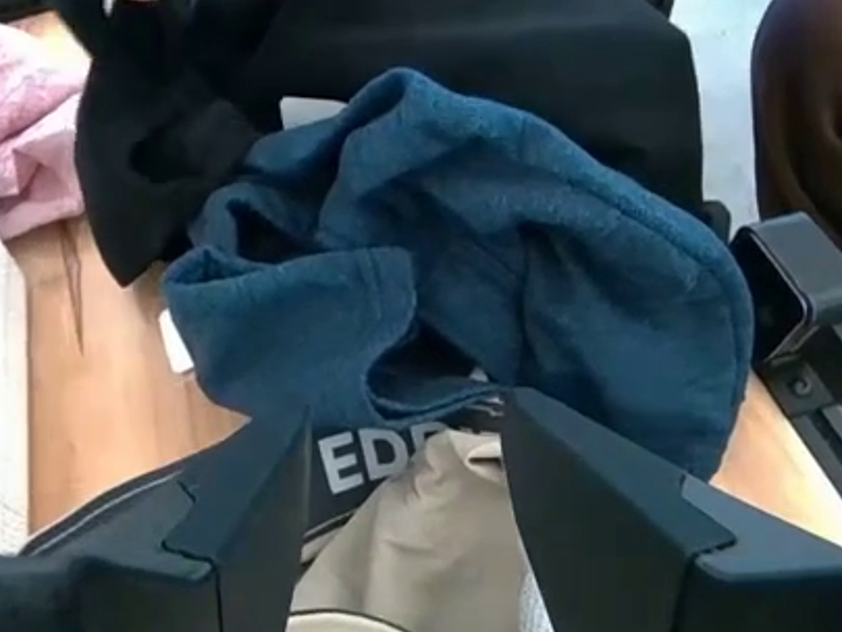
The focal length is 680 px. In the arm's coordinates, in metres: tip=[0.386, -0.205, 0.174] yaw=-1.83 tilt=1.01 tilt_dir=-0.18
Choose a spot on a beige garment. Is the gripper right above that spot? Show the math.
Beige garment: at (410, 547)
Where the gripper would land: (439, 605)
Offset right in the picture ≈ -0.008 m
Offset up in the picture ≈ 0.017 m
Picture right, in the arm's axes = (cos(yaw), sin(yaw)) = (cos(-1.83), sin(-1.83)) = (-0.256, -0.967)
Picture up, in the arm's axes = (-sin(yaw), cos(yaw)) = (0.967, -0.256)
Move = offset right × picture right + offset up × picture up = -0.008 × (-0.256, -0.967) + 0.017 × (0.967, -0.256) = (0.018, 0.003) m
Target = tip + move = (0.386, -0.205) + (0.018, 0.003) = (0.404, -0.202) m
Distance to move = √(0.018² + 0.003²) = 0.018 m
Lined up (within 0.02 m)? 0.018 < 0.02, so yes
